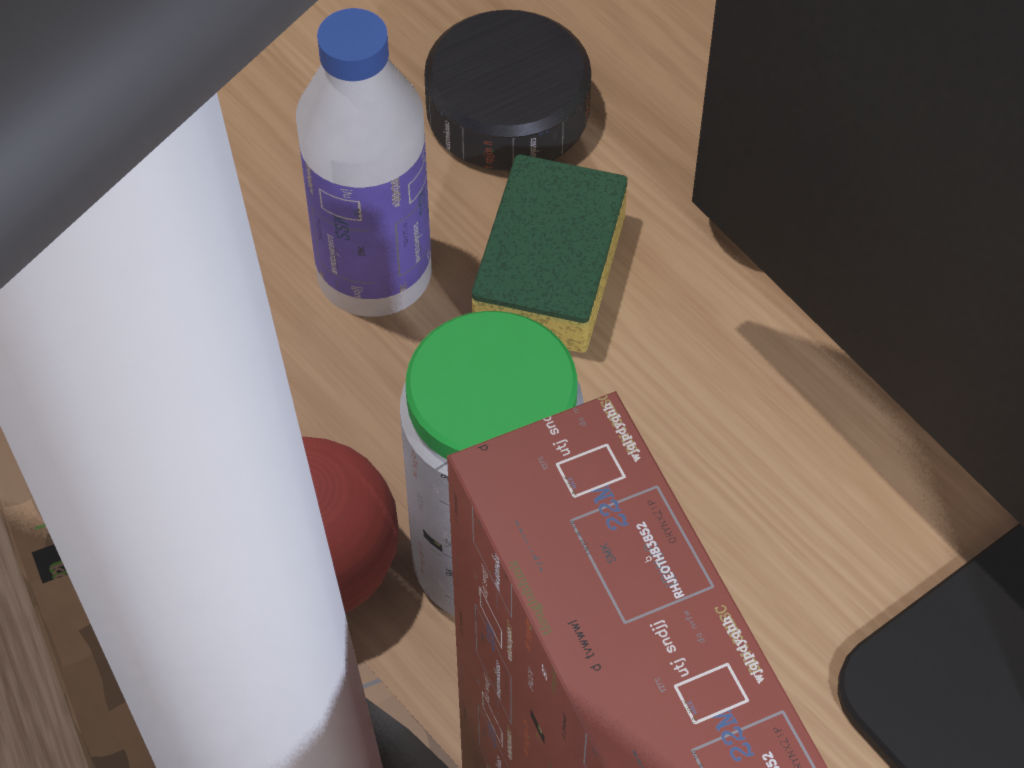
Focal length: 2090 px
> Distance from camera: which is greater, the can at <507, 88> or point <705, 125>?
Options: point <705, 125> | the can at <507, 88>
the can at <507, 88>
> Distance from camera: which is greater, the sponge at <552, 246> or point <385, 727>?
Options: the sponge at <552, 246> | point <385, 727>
the sponge at <552, 246>
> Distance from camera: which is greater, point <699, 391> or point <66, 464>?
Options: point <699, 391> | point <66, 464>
point <699, 391>
